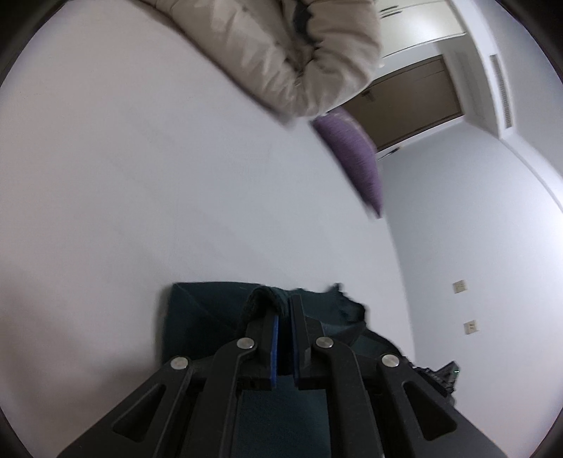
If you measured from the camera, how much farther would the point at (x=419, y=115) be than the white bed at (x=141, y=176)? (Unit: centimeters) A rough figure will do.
192 cm.

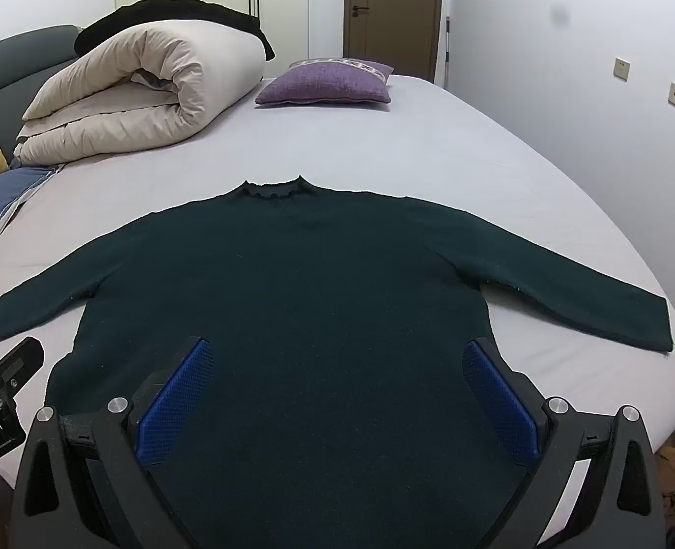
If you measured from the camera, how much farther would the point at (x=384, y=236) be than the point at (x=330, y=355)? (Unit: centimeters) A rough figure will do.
12 cm.

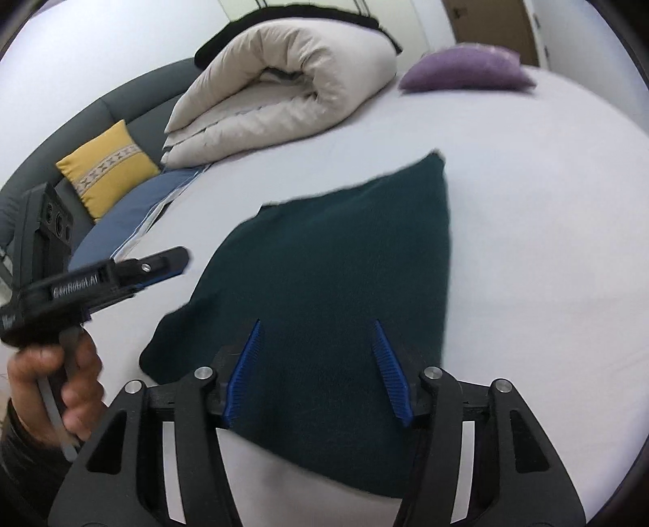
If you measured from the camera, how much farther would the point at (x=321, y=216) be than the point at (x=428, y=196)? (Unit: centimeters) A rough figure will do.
6 cm.

